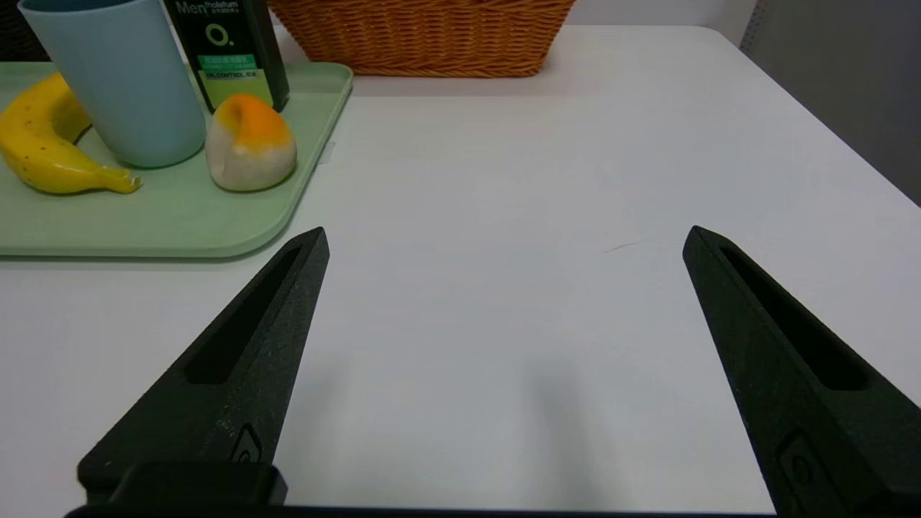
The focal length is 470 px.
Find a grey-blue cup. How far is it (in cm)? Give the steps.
Position in the image: (103, 37)
Opposite edges: (75, 97), (172, 36)
Size in pixels = sqrt((172 - 75)^2 + (97 - 36)^2) = 115 px
Physical size: about 7.0 cm
Distance = focal length * physical size / size in pixels = 470 * 7.0 / 115 = 28.6 cm
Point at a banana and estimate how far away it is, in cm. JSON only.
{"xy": [43, 119], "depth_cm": 31.6}
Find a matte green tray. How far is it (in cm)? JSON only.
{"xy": [183, 218], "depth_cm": 29.2}
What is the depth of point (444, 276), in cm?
25.7
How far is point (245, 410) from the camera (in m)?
0.07
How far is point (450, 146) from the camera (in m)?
0.36
